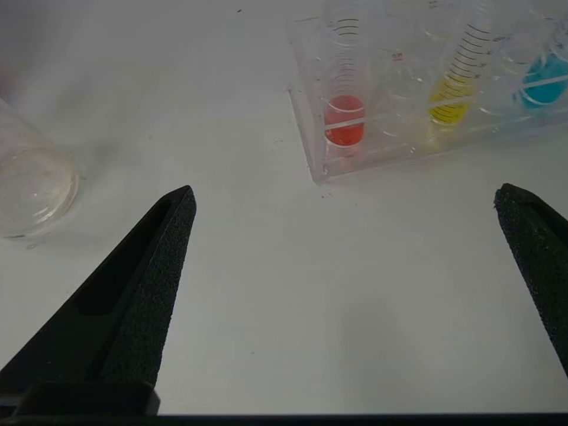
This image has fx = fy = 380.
Operator: Say how far the spot at pixel (x=145, y=54) is from the spot at pixel (x=192, y=275). Answer in cm. Number only.
Robot: 19.8
Operator: For this image, determine the depth of the spot at pixel (x=230, y=373). Answer in cm. Number only.
Robot: 24.5
Operator: Estimate the real-world distance between the spot at pixel (x=45, y=273) and the spot at pixel (x=462, y=105). Answer in cm. Number only.
Robot: 30.5
